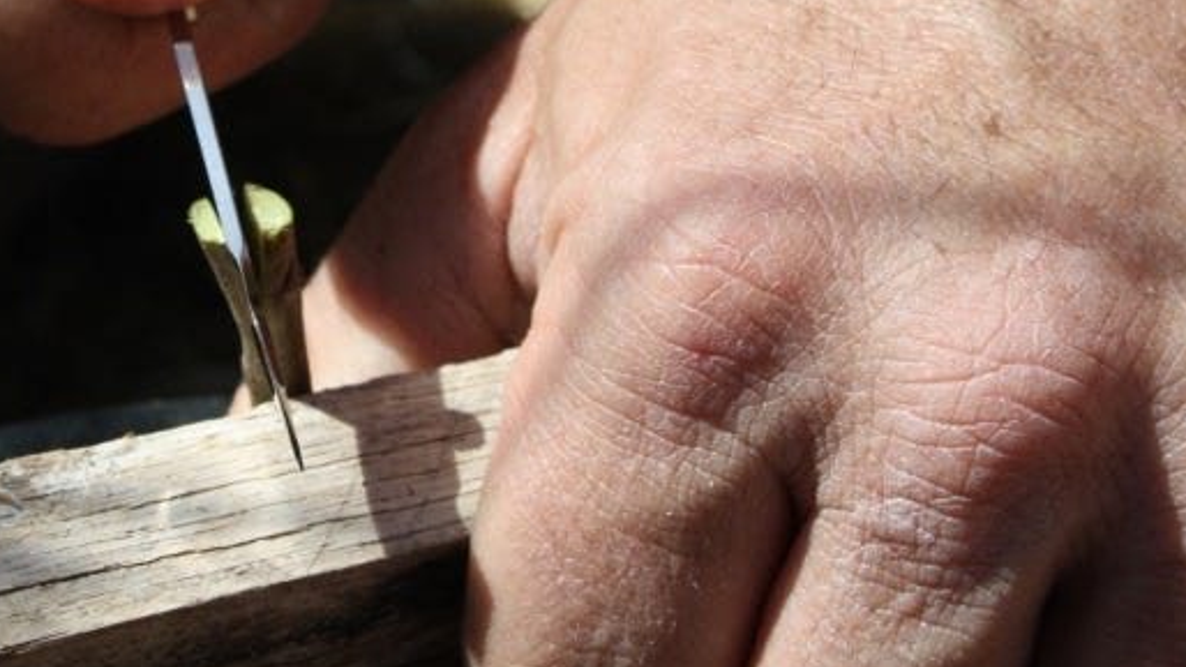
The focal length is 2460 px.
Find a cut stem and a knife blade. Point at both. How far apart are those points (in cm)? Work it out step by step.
Cut stem: pixel (261, 287), depth ≈ 22.0 cm
Knife blade: pixel (224, 201), depth ≈ 21.9 cm
Difference across the image ≈ 0.8 cm
Depth difference = 22.0 − 21.9 = 0.1 cm
Straight-line distance = √(difference across the image² + depth difference²) = √(0.8² + 0.1²) = 0.8 cm
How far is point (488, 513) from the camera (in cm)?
21.5
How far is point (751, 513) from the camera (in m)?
0.211
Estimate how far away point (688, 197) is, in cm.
21.4
